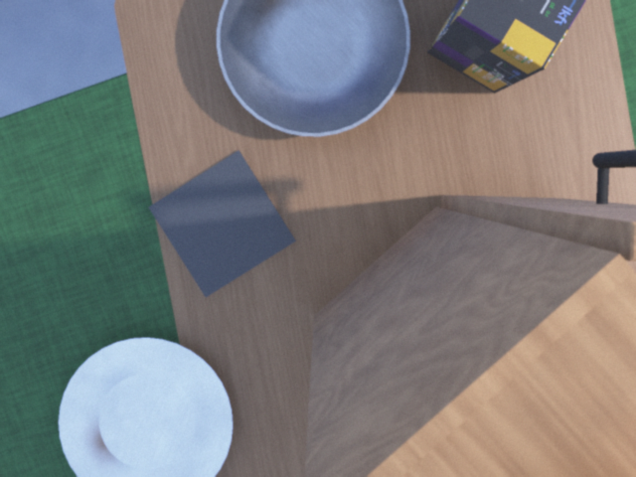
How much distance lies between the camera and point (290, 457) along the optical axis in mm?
1001

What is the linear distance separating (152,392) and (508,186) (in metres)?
0.38

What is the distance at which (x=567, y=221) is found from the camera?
1.564 feet

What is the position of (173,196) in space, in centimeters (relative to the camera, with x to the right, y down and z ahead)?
(-13.4, -3.9, 98.3)

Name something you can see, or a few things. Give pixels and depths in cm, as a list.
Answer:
- plate (145, 413): 99.5 cm
- tile (222, 224): 98.4 cm

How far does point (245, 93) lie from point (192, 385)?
0.27 meters

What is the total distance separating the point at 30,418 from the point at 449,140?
1.549 ft

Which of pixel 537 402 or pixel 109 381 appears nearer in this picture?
pixel 537 402

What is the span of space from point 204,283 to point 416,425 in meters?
0.61

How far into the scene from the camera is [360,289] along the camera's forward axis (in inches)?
34.95

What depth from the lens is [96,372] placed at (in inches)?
38.77

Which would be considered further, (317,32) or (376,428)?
(317,32)

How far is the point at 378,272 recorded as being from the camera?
89.3 centimetres

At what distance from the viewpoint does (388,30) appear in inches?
37.64

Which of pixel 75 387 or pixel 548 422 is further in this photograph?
pixel 75 387

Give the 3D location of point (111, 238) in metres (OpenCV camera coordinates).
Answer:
(-0.192, 0.000, 0.990)

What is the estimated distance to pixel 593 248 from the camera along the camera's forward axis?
41.2 centimetres

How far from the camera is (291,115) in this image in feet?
3.15
